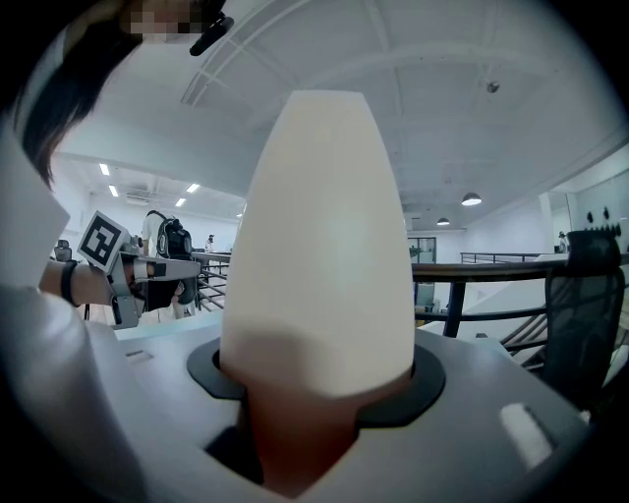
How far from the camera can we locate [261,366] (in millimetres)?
43

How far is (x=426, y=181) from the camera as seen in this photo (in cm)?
380.6

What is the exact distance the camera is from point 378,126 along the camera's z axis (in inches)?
97.14

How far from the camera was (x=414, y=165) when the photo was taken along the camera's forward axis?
3339 mm

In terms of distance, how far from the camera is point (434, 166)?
3.103m

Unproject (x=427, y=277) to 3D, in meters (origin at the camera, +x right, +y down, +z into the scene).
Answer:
(0.460, 0.137, 0.525)

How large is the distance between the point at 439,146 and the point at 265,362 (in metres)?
4.412

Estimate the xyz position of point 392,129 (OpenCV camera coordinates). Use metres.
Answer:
(1.610, -2.432, 2.450)

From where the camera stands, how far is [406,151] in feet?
9.764

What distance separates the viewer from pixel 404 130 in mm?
2387

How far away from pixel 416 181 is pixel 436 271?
485.7 cm

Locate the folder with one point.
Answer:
[325, 245]

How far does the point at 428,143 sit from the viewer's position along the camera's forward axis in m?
2.508
